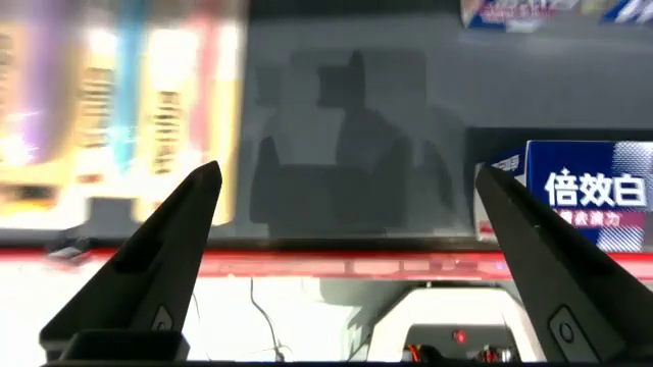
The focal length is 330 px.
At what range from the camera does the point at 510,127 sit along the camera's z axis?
18.9 centimetres

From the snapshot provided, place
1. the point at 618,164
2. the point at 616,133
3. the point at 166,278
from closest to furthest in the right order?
the point at 166,278 → the point at 618,164 → the point at 616,133

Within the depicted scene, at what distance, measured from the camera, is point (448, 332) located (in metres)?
0.795

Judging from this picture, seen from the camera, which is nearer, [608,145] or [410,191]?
[608,145]

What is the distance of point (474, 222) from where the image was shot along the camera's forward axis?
0.605 ft

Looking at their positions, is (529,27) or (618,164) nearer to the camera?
(618,164)

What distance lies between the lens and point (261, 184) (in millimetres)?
194

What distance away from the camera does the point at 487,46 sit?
0.640 feet

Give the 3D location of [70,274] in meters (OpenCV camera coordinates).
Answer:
(-0.160, 0.054, 0.204)

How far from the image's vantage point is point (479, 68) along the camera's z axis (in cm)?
19.4

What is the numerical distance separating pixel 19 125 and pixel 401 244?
0.712ft

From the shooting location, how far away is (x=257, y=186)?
194mm

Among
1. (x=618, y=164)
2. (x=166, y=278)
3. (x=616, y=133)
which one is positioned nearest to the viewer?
(x=166, y=278)

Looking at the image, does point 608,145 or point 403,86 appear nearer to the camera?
point 608,145

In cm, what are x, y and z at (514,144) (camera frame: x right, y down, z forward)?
(10.6, -2.4, 18.9)

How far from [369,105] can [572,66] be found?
116 millimetres

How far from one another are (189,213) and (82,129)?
145 mm

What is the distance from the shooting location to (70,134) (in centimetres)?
19.3

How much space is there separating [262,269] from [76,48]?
0.170 m

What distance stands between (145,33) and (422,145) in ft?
0.591

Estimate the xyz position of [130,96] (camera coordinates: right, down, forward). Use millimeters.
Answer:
(-120, -55, 198)

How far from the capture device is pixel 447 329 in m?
0.794

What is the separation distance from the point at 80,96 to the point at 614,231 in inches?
10.93
